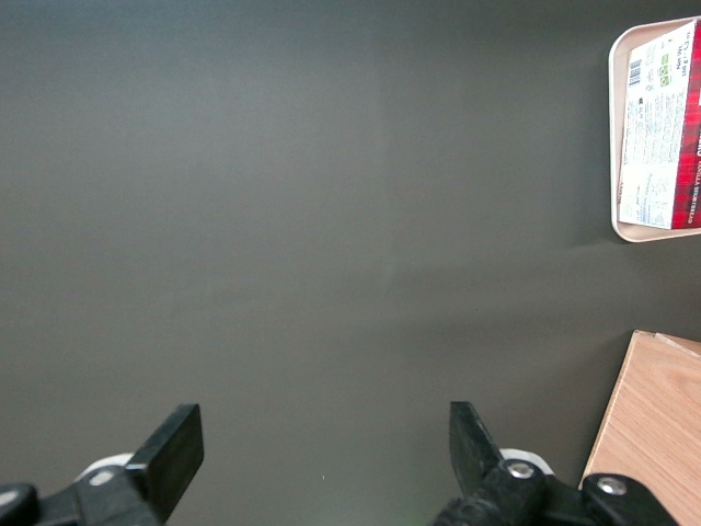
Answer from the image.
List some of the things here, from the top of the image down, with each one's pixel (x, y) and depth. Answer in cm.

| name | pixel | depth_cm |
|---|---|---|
| beige plastic tray | [635, 36] | 49.3 |
| red and white box | [659, 185] | 45.8 |

